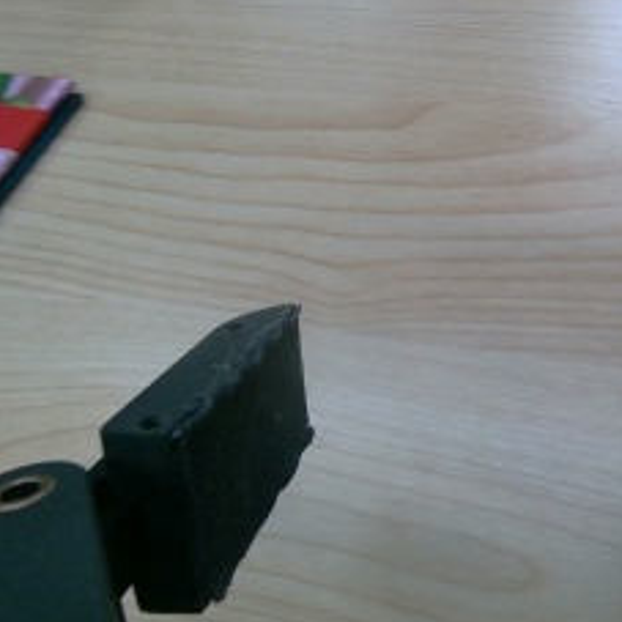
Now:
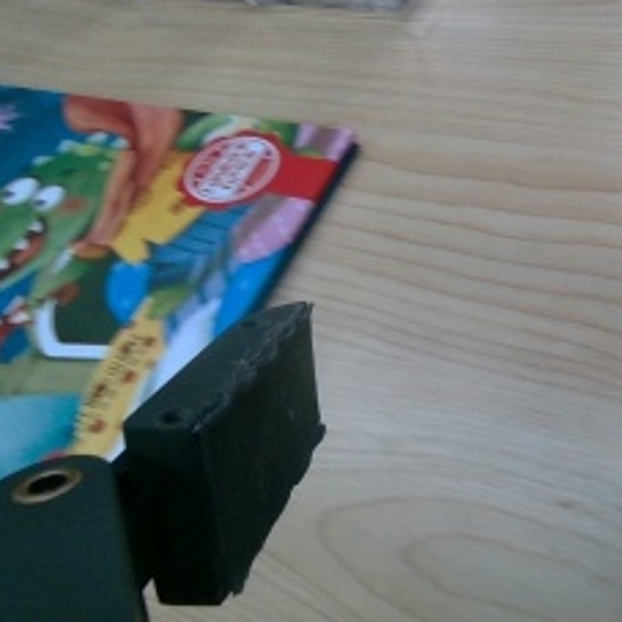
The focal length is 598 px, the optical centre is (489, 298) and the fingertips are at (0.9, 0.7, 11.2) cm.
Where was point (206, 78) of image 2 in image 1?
out of view
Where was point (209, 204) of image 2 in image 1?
out of view
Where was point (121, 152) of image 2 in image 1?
out of view
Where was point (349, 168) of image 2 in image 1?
[69, 119]
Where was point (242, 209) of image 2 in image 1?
out of view
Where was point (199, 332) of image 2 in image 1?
out of view
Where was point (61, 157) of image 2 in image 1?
out of view
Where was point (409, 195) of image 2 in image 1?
[127, 142]
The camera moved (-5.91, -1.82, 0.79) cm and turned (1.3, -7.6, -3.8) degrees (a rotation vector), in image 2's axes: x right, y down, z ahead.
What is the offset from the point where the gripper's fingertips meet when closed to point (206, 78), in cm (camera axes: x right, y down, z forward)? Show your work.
In image 1: out of view, so can't triangulate
Depth by eye ≈ 24.8 cm
Right of the camera = (x − centre x) × depth / focal length = (206 − 489) × 24.8 / 598 = -11.7 cm
Down from the camera = (y − centre y) × depth / focal length = (78 − 298) × 24.8 / 598 = -9.1 cm
Offset = (right, down, depth) − fingertips = (-11.7, -9.1, 24.8) − (0.9, 0.7, 11.2) = (-12.6, -9.8, 13.6) cm
Between the fingers? no
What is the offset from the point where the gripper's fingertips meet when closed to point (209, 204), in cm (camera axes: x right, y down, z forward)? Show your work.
In image 1: out of view, so can't triangulate
Depth by eye ≈ 19.5 cm
Right of the camera = (x − centre x) × depth / focal length = (209 − 489) × 19.5 / 598 = -9.1 cm
Down from the camera = (y − centre y) × depth / focal length = (204 − 298) × 19.5 / 598 = -3.1 cm
Offset = (right, down, depth) − fingertips = (-9.1, -3.1, 19.5) − (0.9, 0.7, 11.2) = (-10.0, -3.8, 8.3) cm
Between the fingers? no
